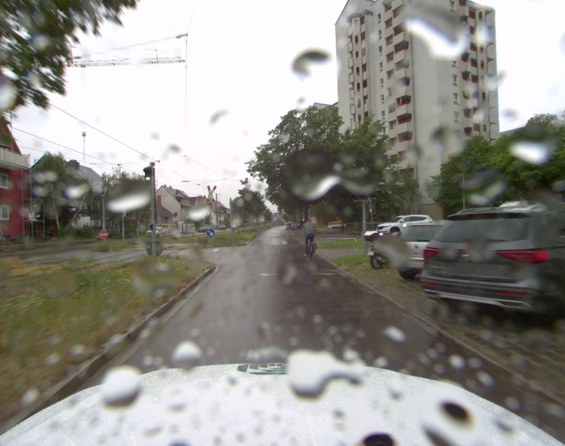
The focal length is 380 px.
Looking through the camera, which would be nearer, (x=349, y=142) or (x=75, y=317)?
(x=75, y=317)

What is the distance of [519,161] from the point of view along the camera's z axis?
1600 cm

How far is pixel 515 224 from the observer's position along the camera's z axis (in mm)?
5041

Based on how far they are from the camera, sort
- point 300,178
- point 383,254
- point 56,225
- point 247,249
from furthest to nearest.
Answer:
point 300,178 > point 56,225 > point 247,249 > point 383,254

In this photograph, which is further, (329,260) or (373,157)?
(373,157)

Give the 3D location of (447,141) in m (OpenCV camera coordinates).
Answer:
(22.58, -11.11, 53.49)

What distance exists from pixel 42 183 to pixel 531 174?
127 ft

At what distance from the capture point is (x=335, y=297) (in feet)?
25.6

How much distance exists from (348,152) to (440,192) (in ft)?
52.7

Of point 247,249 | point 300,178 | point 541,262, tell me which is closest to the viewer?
point 541,262

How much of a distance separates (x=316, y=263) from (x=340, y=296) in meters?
6.98

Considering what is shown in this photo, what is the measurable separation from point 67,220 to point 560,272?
141ft

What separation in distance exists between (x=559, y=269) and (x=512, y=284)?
1.96ft

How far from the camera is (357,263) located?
45.0 ft

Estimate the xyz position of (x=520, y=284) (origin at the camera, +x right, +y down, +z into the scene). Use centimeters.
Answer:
(293, 75, 487)

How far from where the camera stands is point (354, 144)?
41695mm

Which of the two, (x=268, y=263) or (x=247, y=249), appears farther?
(x=247, y=249)

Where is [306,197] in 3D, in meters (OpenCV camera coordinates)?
(2.53, -2.75, 41.72)

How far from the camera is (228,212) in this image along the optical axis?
30.7 meters

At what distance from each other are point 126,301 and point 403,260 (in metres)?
6.21

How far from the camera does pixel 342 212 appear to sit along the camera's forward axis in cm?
5054

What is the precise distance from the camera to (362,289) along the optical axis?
877cm

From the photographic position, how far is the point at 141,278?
851cm
